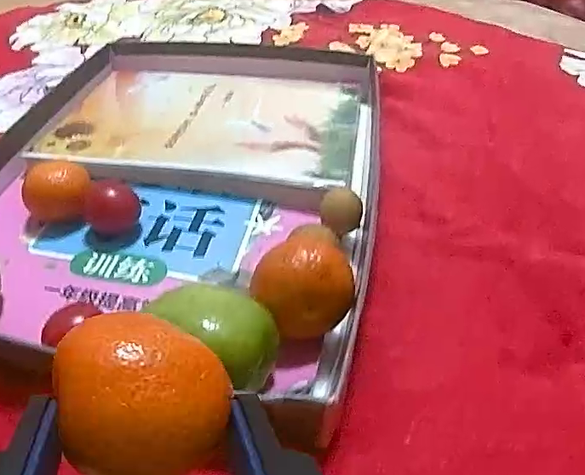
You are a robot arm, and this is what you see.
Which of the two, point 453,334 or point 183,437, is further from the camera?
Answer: point 453,334
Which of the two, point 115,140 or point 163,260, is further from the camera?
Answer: point 115,140
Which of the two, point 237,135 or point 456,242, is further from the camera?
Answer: point 237,135
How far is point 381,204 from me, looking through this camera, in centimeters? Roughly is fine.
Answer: 29
